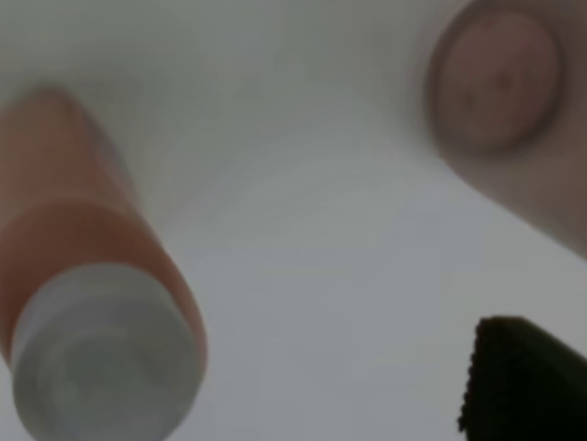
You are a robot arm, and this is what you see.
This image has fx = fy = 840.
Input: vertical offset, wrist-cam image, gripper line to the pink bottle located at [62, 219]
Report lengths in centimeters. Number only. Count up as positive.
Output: 1.0
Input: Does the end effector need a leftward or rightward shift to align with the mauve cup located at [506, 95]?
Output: right
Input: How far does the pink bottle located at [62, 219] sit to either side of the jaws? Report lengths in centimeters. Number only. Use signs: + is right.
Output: -2.3
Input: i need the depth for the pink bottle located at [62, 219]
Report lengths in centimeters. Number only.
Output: 13.8
